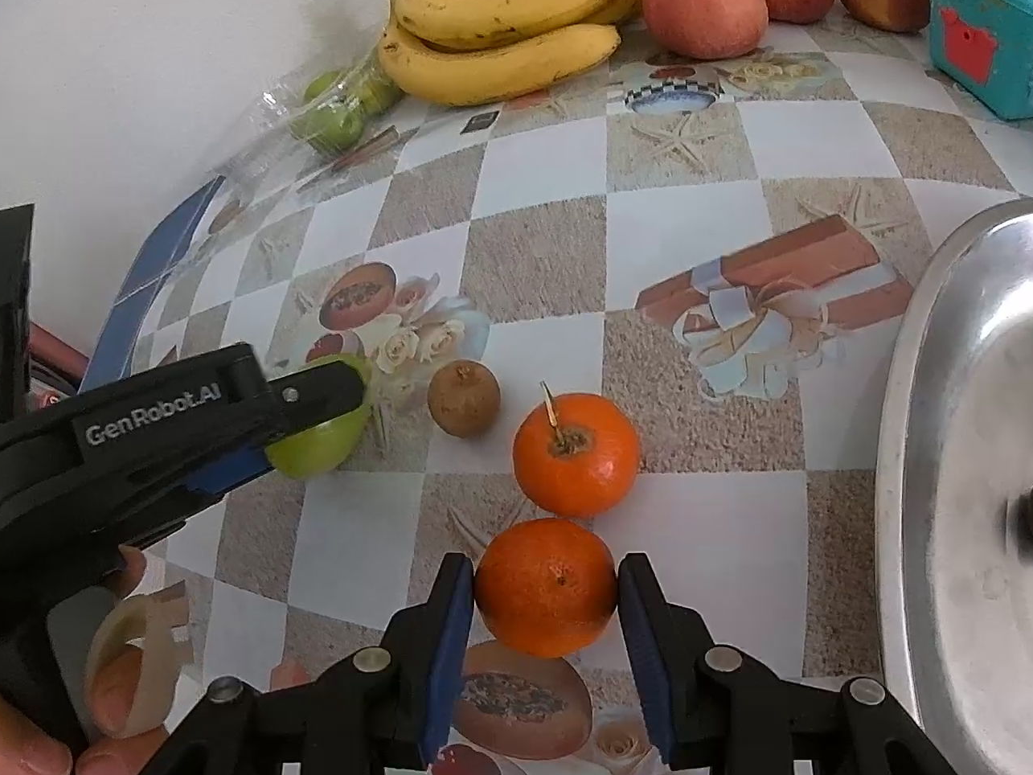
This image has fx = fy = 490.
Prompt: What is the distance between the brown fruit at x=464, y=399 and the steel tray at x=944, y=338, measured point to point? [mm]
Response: Estimated: 155 mm.

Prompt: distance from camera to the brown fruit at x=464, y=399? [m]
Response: Maybe 0.161 m.

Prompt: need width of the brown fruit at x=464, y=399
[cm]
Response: Somewhere near 2.6 cm.

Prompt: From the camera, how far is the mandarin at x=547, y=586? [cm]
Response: 11.2 cm or so.

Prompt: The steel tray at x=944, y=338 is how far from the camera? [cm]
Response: Roughly 10.6 cm.

